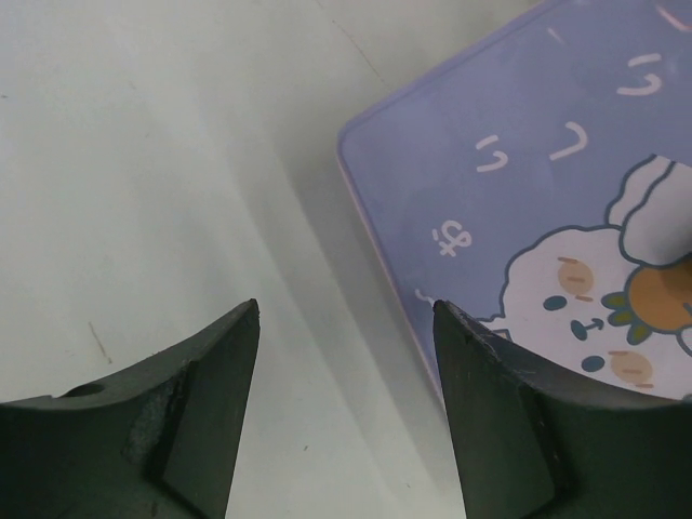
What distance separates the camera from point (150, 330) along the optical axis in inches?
8.86

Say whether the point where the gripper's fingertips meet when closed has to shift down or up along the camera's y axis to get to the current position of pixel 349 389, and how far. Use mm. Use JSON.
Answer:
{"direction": "down", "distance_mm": 48}

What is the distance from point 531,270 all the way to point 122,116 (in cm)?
22.0

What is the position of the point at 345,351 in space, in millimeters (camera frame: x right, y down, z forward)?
(-2, 46, 219)

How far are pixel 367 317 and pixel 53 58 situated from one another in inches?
8.70

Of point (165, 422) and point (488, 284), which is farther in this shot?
point (488, 284)

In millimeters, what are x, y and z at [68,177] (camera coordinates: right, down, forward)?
(-153, -46, 228)

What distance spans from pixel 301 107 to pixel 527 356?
17.6 centimetres

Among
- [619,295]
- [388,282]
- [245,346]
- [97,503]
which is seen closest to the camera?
[97,503]

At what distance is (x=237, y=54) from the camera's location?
0.733 feet

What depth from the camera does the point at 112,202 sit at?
8.92 inches

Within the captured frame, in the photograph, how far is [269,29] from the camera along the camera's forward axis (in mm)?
223

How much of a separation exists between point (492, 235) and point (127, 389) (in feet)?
0.454

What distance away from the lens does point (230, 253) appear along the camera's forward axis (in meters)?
0.223

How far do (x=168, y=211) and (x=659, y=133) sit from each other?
0.743 ft

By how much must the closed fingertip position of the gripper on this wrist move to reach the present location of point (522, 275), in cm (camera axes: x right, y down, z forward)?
(7.0, -1.3, 1.6)

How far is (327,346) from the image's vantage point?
22.0 cm

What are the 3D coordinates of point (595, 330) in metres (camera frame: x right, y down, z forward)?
(0.095, 0.026, 0.163)

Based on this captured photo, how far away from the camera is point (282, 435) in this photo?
22.1 cm

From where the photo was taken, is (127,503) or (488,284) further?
(488,284)

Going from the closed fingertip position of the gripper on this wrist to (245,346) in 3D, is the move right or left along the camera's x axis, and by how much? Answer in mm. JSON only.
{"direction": "left", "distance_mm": 30}

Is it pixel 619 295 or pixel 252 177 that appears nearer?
pixel 619 295

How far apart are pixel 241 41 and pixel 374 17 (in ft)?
0.235

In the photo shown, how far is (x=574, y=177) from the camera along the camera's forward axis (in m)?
0.164

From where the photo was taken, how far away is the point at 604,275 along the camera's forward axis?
0.162m

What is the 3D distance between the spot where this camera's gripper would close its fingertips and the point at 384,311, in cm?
7.2

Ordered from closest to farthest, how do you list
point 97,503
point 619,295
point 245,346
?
point 97,503
point 245,346
point 619,295
